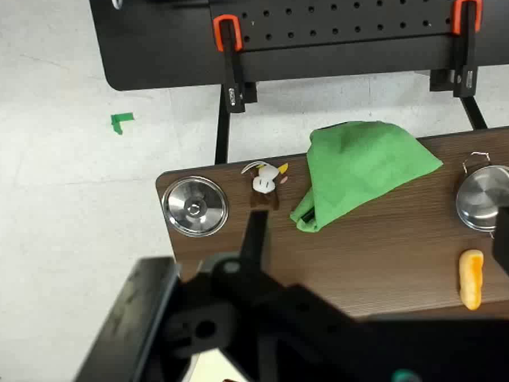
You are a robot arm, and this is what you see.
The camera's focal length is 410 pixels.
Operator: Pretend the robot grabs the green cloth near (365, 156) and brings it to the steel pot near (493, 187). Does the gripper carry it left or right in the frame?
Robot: right
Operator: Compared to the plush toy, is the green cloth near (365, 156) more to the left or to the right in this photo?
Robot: right
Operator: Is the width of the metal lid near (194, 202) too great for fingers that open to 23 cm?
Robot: no
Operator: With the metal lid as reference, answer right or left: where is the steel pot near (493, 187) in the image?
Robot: right
